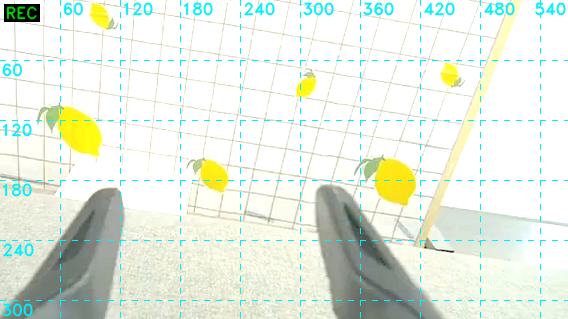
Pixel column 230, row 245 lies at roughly 364 mm from the camera.
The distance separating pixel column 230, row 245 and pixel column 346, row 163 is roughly 570 mm.
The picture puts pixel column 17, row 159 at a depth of 843 mm.
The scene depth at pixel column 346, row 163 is 912 mm.
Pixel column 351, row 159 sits 912 mm from the camera.
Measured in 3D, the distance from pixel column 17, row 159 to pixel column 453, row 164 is 791 mm.
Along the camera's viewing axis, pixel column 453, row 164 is 933 mm out.
